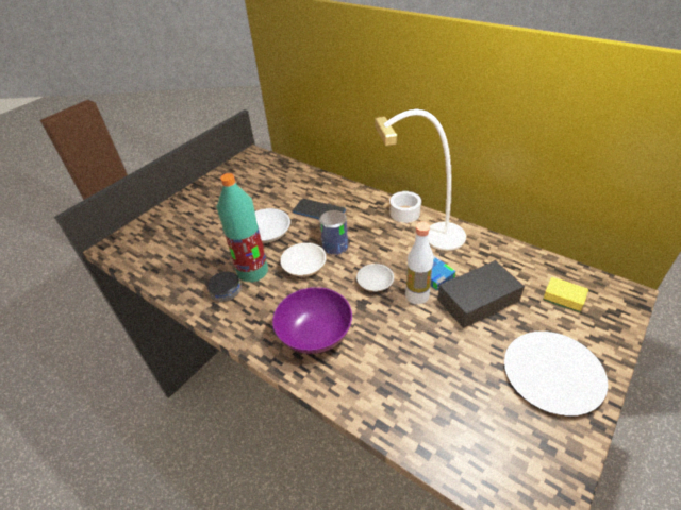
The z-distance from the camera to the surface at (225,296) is 1.2 meters.
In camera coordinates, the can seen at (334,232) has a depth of 1.2 meters.
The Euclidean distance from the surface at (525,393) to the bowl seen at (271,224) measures 0.8 meters.
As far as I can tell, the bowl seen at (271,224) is 1.4 meters from the camera.
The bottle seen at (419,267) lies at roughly 1.1 meters from the camera.
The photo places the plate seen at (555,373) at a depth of 1.0 meters.
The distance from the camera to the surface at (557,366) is 1.0 meters.
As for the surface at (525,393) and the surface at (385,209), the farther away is the surface at (385,209).
